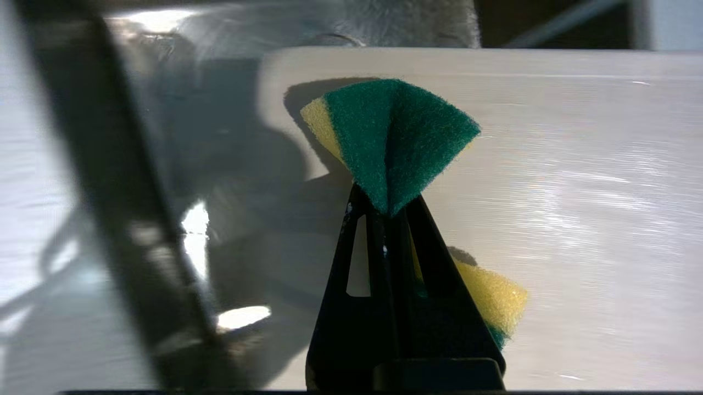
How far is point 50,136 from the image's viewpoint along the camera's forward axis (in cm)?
19.4

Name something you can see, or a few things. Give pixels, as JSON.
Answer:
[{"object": "sponge", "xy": [392, 137]}]

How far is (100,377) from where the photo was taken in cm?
19.8

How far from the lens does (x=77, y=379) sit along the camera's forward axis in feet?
0.642

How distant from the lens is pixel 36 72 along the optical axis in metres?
0.196
